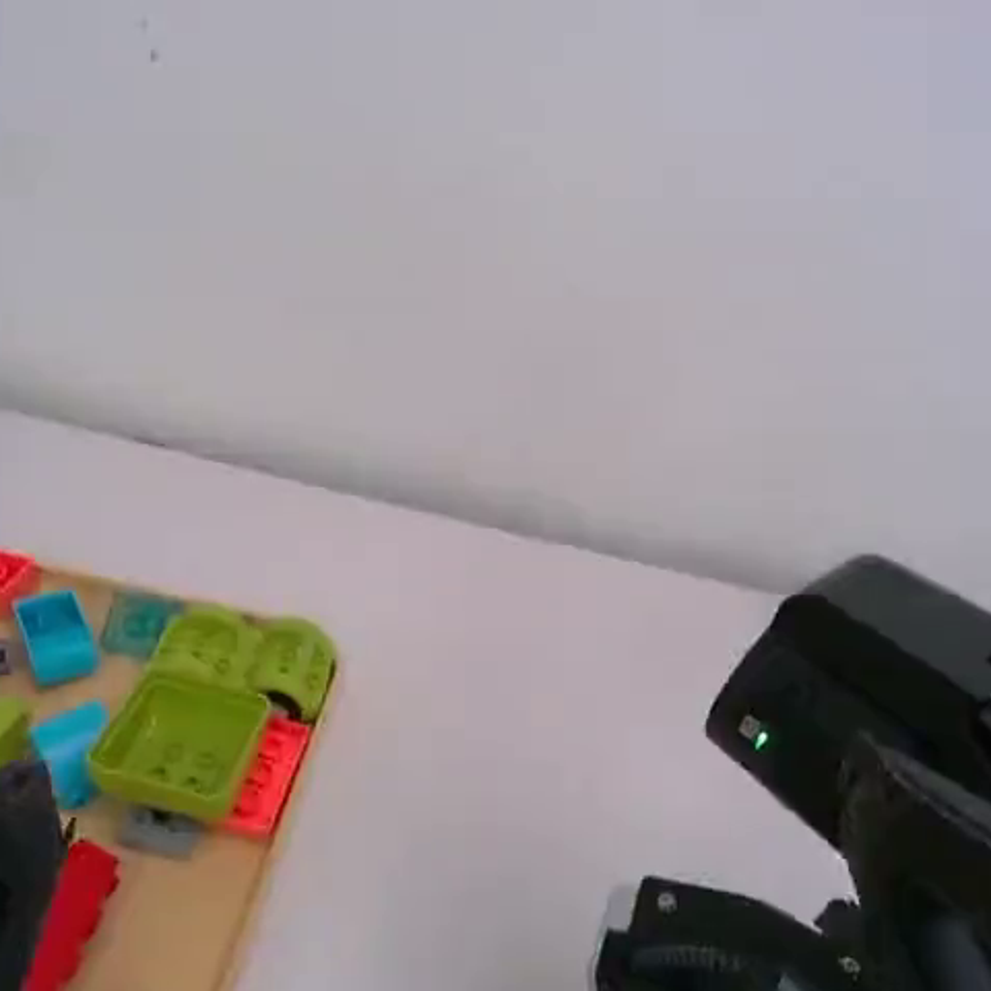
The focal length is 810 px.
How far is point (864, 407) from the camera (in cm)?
55.7
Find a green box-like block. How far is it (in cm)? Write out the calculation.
Location: (176, 752)
Endpoints: (155, 805), (197, 678)
Span in pixels = sqrt((197 - 155)**2 + (805 - 678)**2) = 134 px
Physical span ~ 6.4 cm
Depth = focal length * physical span / span in pixels = 810 * 6.4 / 134 = 38.7 cm
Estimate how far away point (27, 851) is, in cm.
8.7
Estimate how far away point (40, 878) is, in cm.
9.0
